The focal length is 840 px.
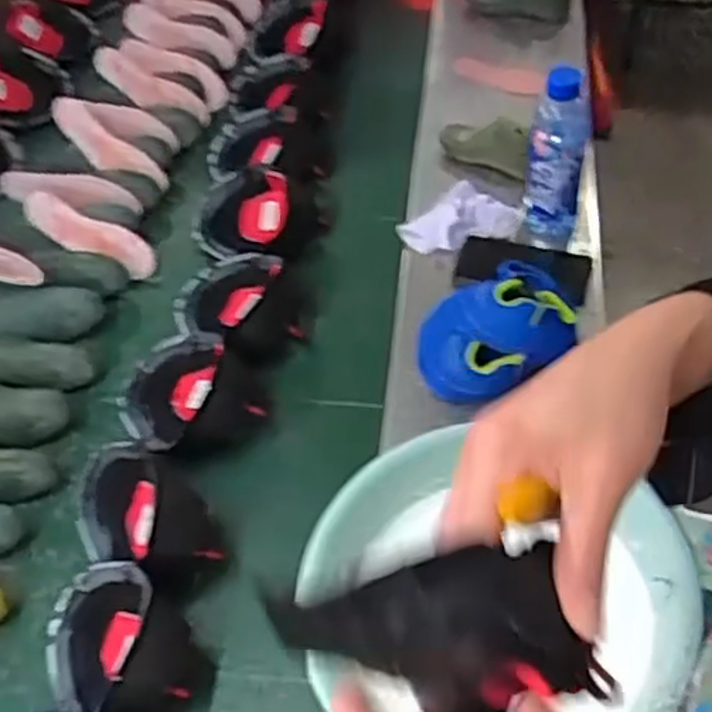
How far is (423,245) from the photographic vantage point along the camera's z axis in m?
1.05

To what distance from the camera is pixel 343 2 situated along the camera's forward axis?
139.5 cm

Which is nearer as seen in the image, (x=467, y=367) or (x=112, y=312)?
(x=467, y=367)

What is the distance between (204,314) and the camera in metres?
1.03

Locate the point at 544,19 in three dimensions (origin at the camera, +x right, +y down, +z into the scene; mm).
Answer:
(307, -542, 1357)

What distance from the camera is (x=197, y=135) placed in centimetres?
124.0

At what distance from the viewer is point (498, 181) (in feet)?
3.72

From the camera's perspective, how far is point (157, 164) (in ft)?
3.90

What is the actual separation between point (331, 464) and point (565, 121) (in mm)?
467

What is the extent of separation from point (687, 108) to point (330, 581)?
2096mm

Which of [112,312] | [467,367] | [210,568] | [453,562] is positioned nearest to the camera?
[453,562]

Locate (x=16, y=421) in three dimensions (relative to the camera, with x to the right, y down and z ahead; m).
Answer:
(-0.350, 0.070, 0.931)

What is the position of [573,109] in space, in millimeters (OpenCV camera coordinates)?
(248, -277, 940)

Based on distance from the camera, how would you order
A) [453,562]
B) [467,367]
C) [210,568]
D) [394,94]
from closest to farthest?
[453,562], [210,568], [467,367], [394,94]

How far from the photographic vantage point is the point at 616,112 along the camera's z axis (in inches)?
91.86

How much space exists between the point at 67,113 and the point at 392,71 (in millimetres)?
477

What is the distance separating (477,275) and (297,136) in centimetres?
33.8

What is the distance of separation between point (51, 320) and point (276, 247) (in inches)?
10.76

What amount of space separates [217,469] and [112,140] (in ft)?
1.75

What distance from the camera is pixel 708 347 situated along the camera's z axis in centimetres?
34.5

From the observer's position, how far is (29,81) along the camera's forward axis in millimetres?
1334

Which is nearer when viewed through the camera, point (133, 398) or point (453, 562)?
point (453, 562)

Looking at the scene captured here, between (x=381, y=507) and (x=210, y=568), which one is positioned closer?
(x=381, y=507)
